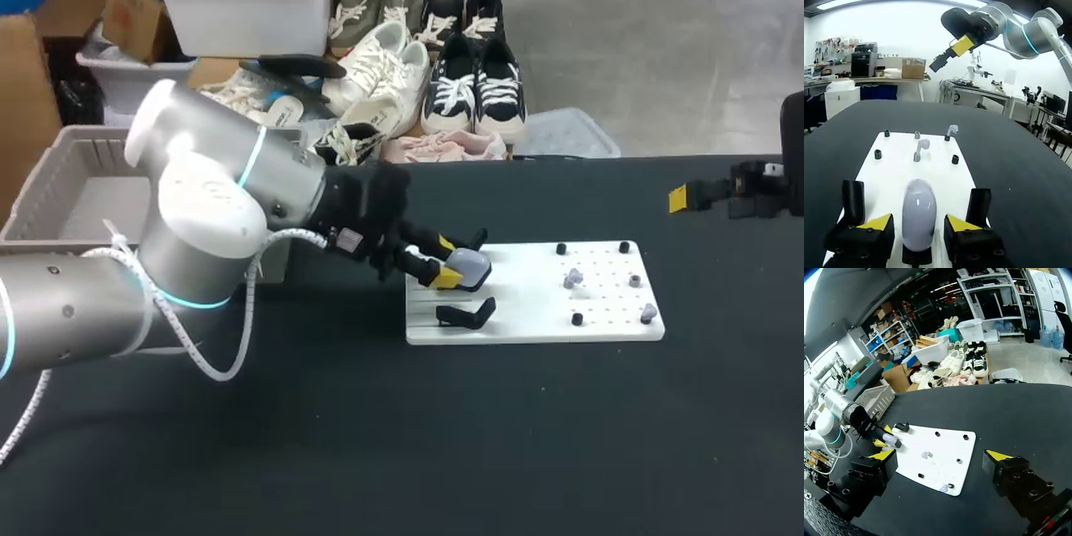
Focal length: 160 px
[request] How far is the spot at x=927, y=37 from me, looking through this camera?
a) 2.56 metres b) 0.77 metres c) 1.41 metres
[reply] a
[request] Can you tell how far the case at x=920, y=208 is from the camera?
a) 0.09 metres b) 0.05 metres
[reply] a
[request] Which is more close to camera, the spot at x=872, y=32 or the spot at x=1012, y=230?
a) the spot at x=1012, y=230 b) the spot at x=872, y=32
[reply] a
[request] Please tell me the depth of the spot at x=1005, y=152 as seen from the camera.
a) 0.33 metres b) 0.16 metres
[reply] a
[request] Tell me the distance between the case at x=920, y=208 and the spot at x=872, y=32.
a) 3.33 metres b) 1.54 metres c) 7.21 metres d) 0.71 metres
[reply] a
